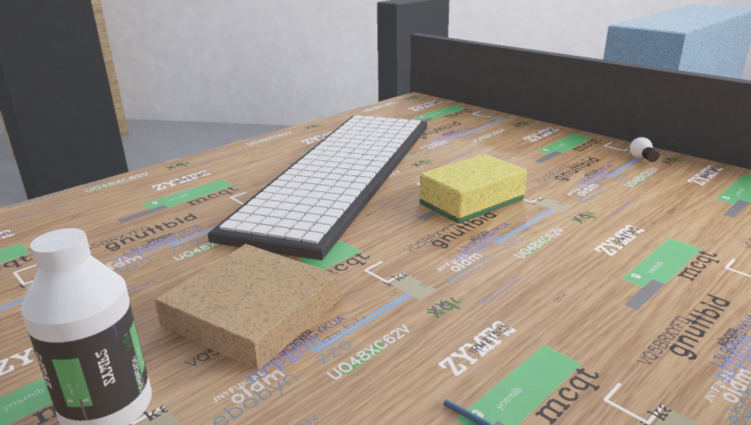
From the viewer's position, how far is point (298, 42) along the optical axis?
3558 mm

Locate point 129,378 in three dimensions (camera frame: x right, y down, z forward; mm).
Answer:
(-161, 109, 382)

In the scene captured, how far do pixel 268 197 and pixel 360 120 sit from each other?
0.312 meters

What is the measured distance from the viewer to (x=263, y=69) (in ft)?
12.047

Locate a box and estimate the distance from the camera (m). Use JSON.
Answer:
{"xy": [249, 304], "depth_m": 0.467}

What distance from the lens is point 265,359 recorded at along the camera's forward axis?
439 mm

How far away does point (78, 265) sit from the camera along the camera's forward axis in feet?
1.151

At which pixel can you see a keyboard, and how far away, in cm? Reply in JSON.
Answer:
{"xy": [321, 189], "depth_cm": 69.3}

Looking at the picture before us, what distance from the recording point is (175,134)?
368.3cm

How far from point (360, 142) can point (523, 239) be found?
12.67 inches

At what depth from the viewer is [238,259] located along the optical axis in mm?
530

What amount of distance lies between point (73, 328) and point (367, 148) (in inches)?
20.81

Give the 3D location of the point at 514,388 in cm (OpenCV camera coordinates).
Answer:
(9.9, 12.5, 41.5)

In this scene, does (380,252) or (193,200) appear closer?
(380,252)

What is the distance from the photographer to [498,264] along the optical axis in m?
0.567

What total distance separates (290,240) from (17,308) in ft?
0.817

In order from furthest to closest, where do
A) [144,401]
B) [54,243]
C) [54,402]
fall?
[144,401] > [54,402] > [54,243]

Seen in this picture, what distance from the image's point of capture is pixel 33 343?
0.357 metres

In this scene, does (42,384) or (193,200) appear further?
(193,200)
